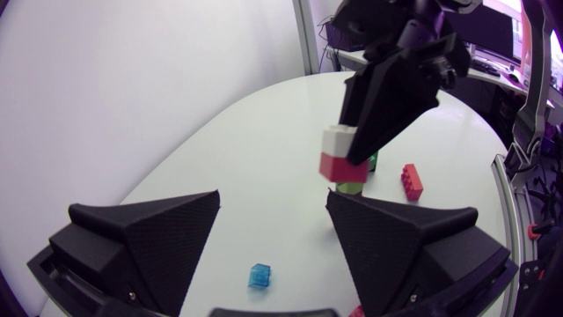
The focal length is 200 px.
Looking at the spot at x=186, y=128 and the spot at x=177, y=46, the one further back is the spot at x=186, y=128.
Looking at the spot at x=252, y=291 and the spot at x=116, y=120, the one further back is the spot at x=116, y=120.
Looking at the spot at x=202, y=93 and the spot at x=379, y=190, the one further back is the spot at x=202, y=93.
The spot at x=175, y=278 lies at roughly 5.9 cm from the camera.
The direct distance between the spot at x=379, y=190 and the spot at x=252, y=291 works out to 27.0 cm.
The straight-line distance between the spot at x=177, y=46 and the spot at x=202, y=93 is 19.5 cm.
The distance separating the spot at x=116, y=120 and the spot at x=175, y=278 is roughly 52.7 cm.
